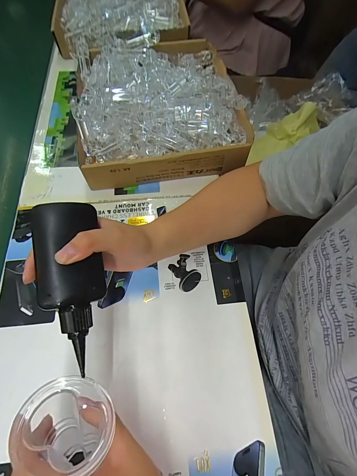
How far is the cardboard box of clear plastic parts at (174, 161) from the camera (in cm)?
46.8
